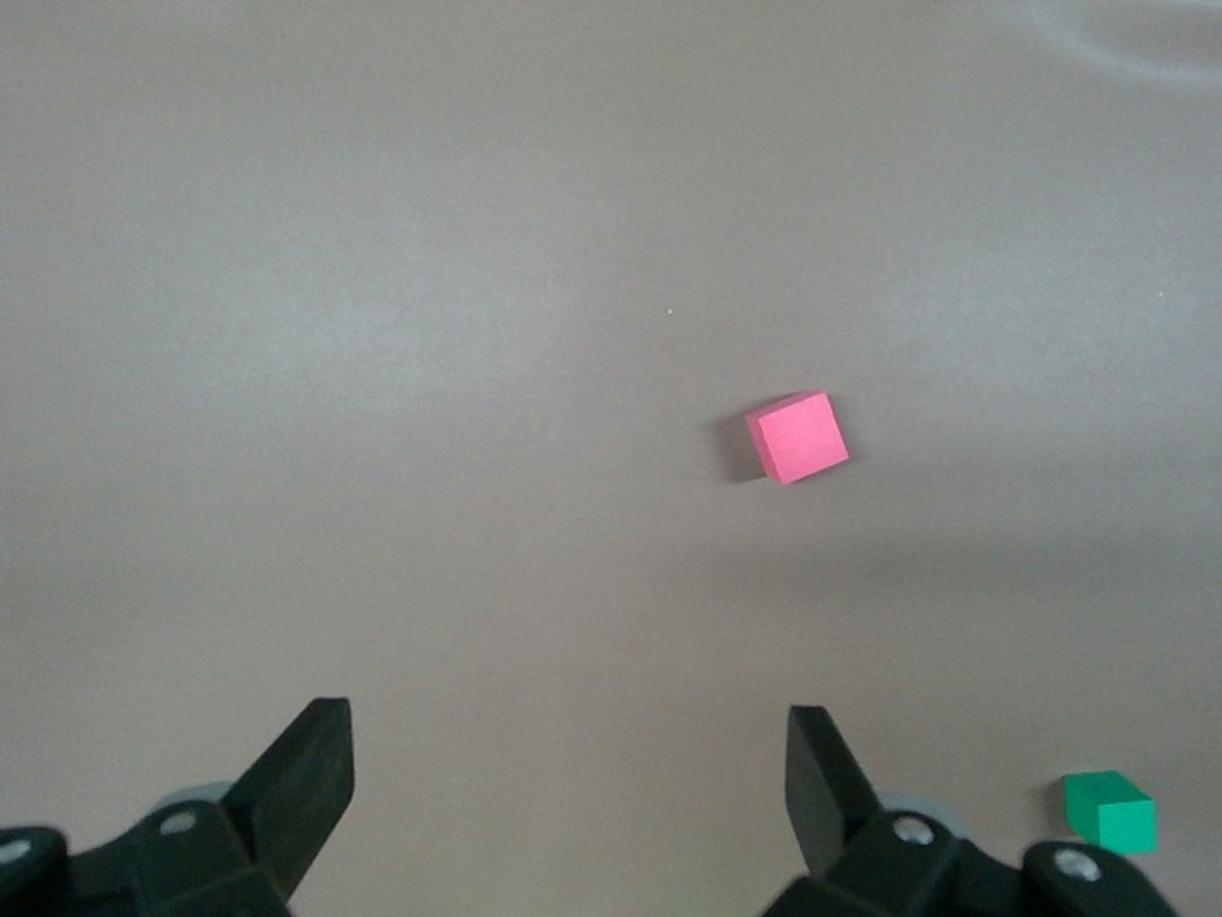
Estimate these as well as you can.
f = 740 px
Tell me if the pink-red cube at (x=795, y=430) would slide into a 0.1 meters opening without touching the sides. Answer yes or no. yes
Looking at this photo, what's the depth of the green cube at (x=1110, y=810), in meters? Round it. 0.65 meters
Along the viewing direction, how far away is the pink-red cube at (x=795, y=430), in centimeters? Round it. 60 centimeters
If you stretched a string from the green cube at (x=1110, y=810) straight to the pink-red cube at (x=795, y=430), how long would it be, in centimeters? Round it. 45 centimeters
